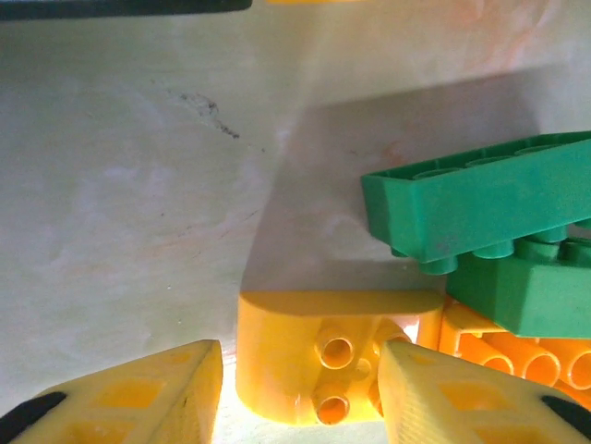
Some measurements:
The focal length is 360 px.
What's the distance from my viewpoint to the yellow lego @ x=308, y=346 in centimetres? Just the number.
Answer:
9.3
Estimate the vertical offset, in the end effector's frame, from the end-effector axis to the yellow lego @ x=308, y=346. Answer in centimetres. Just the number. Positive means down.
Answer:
0.1
